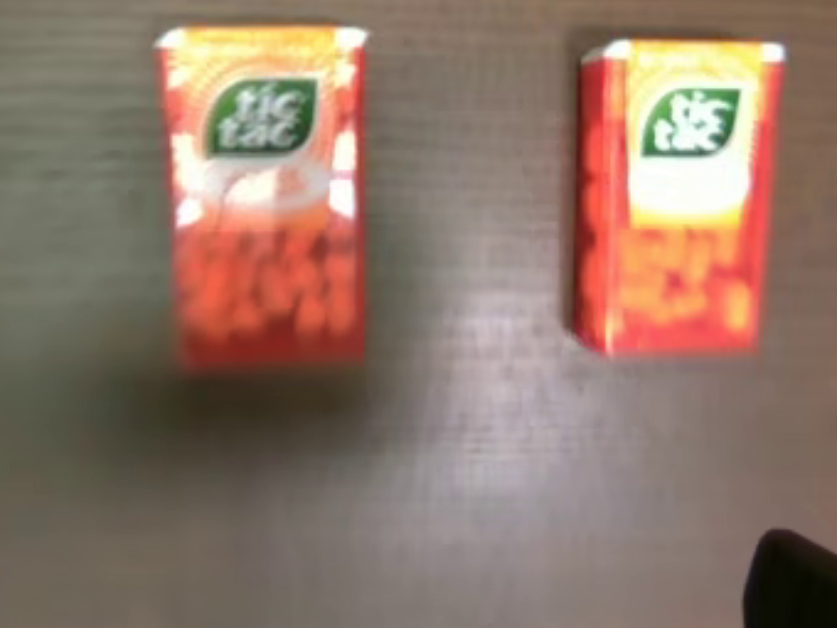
The sideways correction needed to align the end effector with the orange mint box near (262,82) is 2.2 cm to the left.
For the fingertips to be even with the orange mint box near (262,82), the arm must advance 8.2 cm.
Looking through the wrist camera, the vertical separation between the gripper's forward line and the orange mint box near (262,82) is 4.0 cm up.
